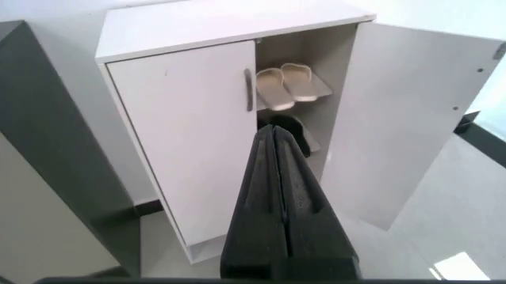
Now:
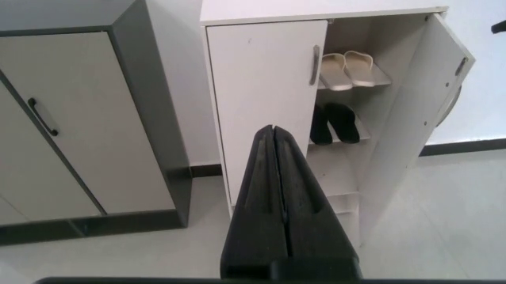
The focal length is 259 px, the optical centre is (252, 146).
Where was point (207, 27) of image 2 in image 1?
[107, 64]
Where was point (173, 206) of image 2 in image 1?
[115, 261]
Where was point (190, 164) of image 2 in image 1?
[134, 202]
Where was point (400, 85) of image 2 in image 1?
[342, 96]
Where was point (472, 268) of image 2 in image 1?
[432, 256]
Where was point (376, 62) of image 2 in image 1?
[315, 72]
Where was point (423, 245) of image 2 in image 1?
[387, 243]
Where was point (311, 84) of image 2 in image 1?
[249, 110]
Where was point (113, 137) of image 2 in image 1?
[13, 206]
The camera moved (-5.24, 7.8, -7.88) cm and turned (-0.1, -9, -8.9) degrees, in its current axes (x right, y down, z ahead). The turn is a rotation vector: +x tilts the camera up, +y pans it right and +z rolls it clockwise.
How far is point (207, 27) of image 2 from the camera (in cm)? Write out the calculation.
Same point in image 1: (107, 64)
Lens distortion: small
Without the rotation = (107, 64) rotated by (0.1, 9, 8.9) degrees = (169, 52)
Shift in x = 169 - 207 = -38 px
Pixels from centre = 169 - 252 = -83 px
Depth = (focal length * move right - pixels from centre * move ahead) / shift = (259 * (-5.24) - (-83) * (-7.88)) / (-38) = (-1357.16 - 654.04) / (-38) = -2011.2 / (-38) = 52.9 cm
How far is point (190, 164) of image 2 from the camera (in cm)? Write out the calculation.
Same point in image 1: (134, 202)
Lens distortion: small
Without the rotation = (134, 202) rotated by (0.1, 9, 8.9) degrees = (173, 184)
Shift in y = 184 - 164 = 20 px
Pixels from centre = 184 - 146 = 38 px
Depth = (focal length * move down - pixels from centre * move ahead) / shift = (259 * 7.8 - 38 * (-7.88)) / 20 = (2020.2 - (-299.44)) / 20 = 2319.64 / 20 = 116.0 cm
